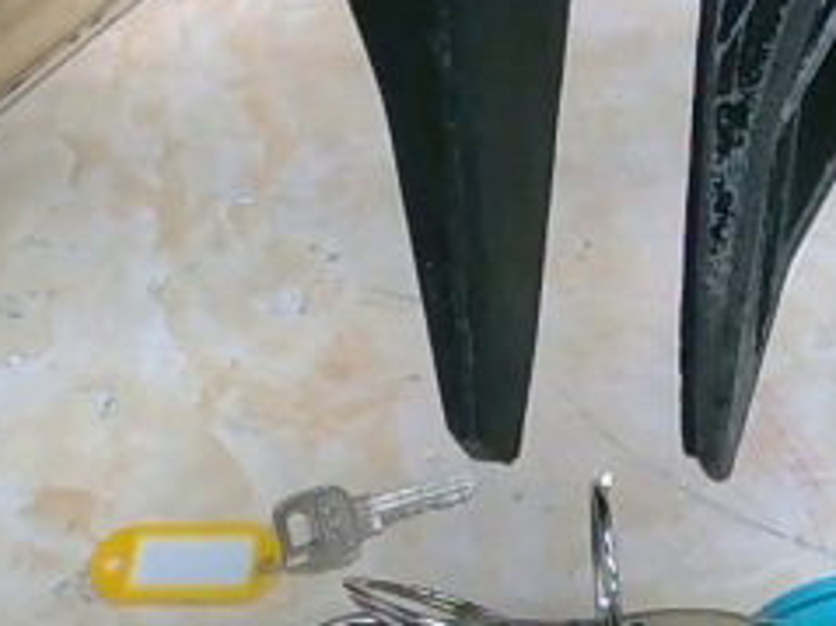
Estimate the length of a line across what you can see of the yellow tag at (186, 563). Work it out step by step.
Real span ≈ 4.9 cm
Opposite edges: (92, 563), (281, 563)
Span in the image = 281 - 92 = 189 px
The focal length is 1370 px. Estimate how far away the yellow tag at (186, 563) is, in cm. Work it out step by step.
Distance = focal length * real span / span in the image = 1370 * 4.9 / 189 = 35.5 cm
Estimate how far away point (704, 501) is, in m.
0.353
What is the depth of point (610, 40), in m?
0.460
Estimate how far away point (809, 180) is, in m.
0.165
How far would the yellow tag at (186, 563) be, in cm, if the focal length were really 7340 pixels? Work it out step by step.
Distance = focal length * real span / span in the image = 7340 * 4.9 / 189 = 190.3 cm
